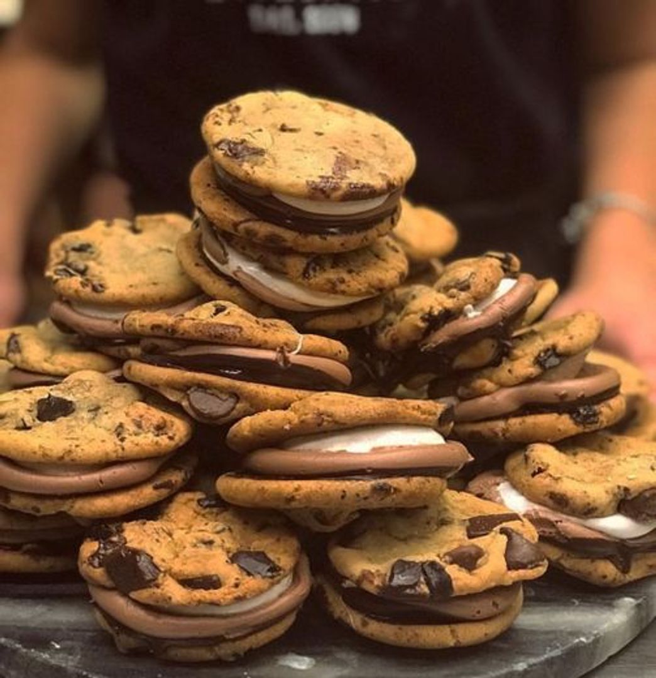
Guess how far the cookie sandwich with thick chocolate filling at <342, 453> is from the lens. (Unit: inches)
24.5
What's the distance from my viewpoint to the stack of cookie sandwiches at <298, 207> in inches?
26.1
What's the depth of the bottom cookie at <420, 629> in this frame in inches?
24.9
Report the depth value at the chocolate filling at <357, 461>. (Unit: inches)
24.3
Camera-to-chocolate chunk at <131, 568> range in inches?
24.7
